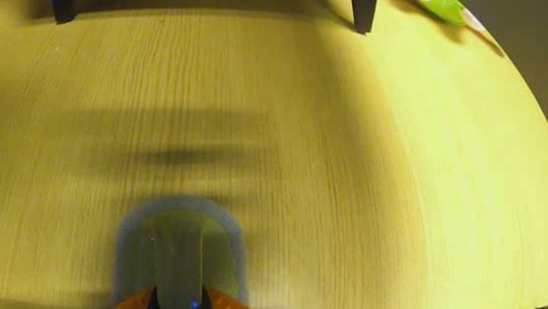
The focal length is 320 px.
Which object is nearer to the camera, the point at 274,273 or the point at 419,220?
the point at 274,273

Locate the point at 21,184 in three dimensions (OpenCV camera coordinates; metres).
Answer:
(-0.182, 0.025, 0.183)

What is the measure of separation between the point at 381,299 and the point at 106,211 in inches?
8.20

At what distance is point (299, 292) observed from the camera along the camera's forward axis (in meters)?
0.195

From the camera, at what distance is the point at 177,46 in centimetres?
26.8

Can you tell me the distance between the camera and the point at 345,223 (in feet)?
0.738

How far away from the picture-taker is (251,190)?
22.1 cm

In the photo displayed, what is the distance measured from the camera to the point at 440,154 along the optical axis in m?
0.276

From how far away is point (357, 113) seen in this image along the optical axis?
273 mm

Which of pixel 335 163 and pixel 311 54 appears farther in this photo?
pixel 311 54

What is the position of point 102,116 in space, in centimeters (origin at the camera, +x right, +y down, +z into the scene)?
(-12.9, -3.4, 22.1)

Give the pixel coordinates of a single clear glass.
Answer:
[178,262]

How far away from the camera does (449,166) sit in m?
0.273

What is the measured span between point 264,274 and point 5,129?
24.1 centimetres

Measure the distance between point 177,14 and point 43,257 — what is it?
0.930 feet

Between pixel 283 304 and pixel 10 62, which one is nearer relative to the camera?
pixel 283 304

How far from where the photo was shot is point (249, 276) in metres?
0.192

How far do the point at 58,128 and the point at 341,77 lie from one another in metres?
0.249
